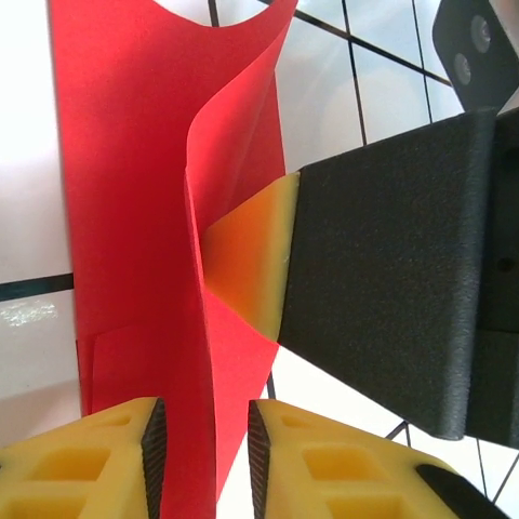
gripper lateral delta to the red sheet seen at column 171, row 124 (m; use signs: + is right): -0.011
gripper approach offset of the red sheet (m): 0.069
vertical end effector jog to the red sheet in wrist frame (m; use signs: + is up): 0.051
